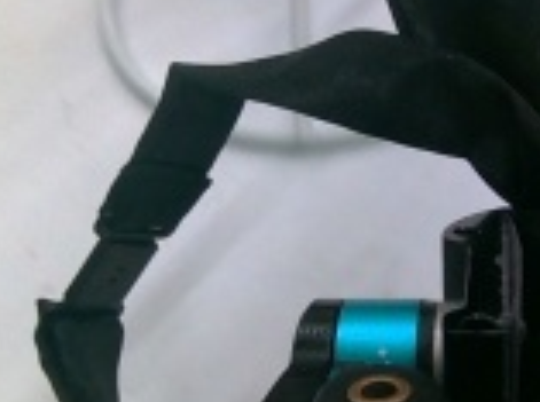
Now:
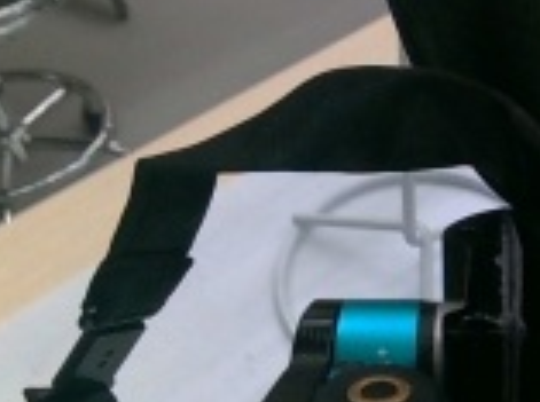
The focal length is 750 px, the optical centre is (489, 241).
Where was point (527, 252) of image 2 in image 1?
on the gripper
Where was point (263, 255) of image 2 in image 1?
out of view
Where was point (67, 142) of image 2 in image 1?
out of view
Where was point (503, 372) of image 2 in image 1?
on the gripper
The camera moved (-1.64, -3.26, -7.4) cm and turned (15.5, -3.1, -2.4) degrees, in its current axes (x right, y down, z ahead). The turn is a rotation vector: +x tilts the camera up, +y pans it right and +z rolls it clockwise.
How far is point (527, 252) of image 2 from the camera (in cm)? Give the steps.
Match in image 1: it moves with the camera, so can't triangulate
Depth: about 8.6 cm
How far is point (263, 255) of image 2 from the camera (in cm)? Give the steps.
Match in image 1: out of view, so can't triangulate
Depth: about 35.1 cm
